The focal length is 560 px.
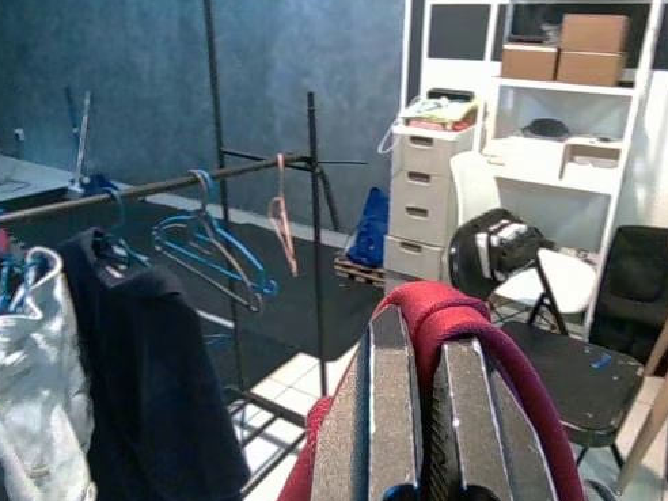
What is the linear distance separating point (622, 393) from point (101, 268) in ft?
3.33

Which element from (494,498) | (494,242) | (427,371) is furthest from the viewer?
(494,242)

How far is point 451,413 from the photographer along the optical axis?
0.243 ft

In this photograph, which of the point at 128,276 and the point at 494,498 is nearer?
the point at 494,498

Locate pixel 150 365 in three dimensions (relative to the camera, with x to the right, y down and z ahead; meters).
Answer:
(-0.241, 0.152, 0.745)

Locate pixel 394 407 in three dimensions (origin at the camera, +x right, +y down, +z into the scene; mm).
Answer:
(8, 22, 76)

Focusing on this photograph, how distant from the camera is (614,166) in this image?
5.621ft

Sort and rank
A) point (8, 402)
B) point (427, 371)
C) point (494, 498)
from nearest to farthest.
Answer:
1. point (494, 498)
2. point (427, 371)
3. point (8, 402)

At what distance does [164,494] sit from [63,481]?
13.3 centimetres

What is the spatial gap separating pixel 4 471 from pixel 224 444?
0.26m

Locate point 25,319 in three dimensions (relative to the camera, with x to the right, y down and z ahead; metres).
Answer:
(-0.363, 0.082, 0.676)

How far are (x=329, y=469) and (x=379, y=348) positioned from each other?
0.02m

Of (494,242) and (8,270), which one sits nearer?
(8,270)

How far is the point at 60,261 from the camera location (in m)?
0.79

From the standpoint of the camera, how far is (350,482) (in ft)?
0.23

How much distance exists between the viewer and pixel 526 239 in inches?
47.80

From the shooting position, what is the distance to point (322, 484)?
2.80 inches

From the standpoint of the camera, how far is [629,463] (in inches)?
49.49

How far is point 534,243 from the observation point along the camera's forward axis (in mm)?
1232

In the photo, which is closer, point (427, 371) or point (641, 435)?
point (427, 371)

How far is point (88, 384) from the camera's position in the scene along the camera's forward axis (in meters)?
0.83

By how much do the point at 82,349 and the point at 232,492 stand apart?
29.8cm
